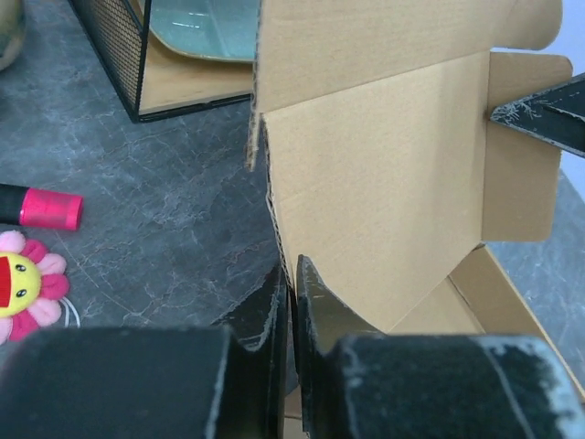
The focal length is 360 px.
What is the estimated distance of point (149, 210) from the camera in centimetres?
28.6

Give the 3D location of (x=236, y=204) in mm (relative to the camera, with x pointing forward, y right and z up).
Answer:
(324, -55, 15)

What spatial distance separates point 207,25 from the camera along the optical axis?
34.9cm

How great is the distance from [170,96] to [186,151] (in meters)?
0.05

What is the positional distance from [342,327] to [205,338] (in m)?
0.05

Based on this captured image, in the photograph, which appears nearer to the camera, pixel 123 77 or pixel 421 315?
pixel 123 77

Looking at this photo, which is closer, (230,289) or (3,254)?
(3,254)

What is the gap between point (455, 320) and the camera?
0.38m

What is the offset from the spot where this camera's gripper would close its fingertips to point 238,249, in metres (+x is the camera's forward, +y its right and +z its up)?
(0.159, -0.049, -0.006)

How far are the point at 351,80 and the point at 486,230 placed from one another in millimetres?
237

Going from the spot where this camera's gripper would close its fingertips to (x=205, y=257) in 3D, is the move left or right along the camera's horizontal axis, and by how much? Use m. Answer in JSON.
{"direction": "left", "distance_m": 0.074}

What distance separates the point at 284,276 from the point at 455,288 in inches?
13.28

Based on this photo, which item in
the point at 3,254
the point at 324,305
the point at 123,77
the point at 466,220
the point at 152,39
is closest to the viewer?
the point at 324,305

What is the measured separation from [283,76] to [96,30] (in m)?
0.25

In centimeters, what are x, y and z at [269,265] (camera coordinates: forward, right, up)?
(31.7, -2.5, -4.0)

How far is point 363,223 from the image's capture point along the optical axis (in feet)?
0.65

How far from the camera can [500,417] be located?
0.03m

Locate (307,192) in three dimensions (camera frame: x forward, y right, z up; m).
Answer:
(0.160, 0.004, 0.012)

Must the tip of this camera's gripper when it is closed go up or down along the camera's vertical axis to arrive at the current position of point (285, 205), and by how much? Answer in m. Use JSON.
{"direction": "up", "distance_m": 0.025}

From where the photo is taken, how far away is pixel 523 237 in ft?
1.04

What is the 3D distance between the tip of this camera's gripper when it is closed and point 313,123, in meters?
0.06

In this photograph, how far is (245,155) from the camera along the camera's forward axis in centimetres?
34.8

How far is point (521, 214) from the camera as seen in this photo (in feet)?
1.03

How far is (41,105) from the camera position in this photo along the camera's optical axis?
0.28m

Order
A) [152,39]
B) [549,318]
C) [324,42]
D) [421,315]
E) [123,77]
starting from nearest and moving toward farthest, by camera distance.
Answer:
[324,42], [123,77], [152,39], [421,315], [549,318]

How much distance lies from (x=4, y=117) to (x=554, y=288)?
64.8 cm

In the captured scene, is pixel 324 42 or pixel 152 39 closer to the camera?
pixel 324 42
